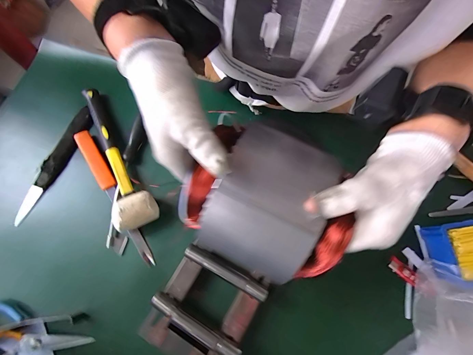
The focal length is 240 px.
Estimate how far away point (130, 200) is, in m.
0.391
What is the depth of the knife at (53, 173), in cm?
44.5
